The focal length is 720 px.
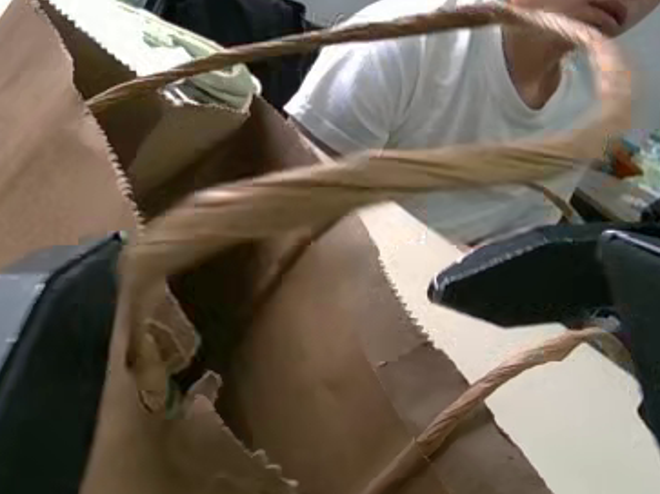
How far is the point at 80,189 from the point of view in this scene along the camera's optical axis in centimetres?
12.7

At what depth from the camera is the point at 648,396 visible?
9.6 centimetres

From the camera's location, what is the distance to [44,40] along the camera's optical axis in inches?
6.28

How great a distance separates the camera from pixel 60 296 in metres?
0.078

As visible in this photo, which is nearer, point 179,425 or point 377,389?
point 179,425

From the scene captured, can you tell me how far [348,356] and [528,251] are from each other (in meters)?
0.056

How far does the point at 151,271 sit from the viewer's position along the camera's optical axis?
10.4 cm

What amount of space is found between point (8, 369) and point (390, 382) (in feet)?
0.351

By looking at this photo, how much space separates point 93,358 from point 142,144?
12.6 cm

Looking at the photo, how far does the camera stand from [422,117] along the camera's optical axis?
88.4 cm

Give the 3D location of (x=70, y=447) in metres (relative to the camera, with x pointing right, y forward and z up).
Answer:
(-0.029, 0.080, -0.022)

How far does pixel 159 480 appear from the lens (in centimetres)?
11.0

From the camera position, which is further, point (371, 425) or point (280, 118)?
point (280, 118)

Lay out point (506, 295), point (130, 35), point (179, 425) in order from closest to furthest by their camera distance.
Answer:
point (179, 425) → point (506, 295) → point (130, 35)

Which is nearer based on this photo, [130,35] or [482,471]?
[482,471]

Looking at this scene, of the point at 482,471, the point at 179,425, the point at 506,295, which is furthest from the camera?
the point at 506,295

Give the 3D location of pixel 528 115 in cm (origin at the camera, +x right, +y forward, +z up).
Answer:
(24.6, 89.9, 16.5)

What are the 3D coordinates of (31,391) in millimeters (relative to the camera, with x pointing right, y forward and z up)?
(-29, 70, -14)

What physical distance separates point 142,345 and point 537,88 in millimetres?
860

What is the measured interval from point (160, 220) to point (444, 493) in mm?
80

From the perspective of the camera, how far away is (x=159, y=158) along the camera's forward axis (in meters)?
0.210

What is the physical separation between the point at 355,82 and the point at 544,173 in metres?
0.767

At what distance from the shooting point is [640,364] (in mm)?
97
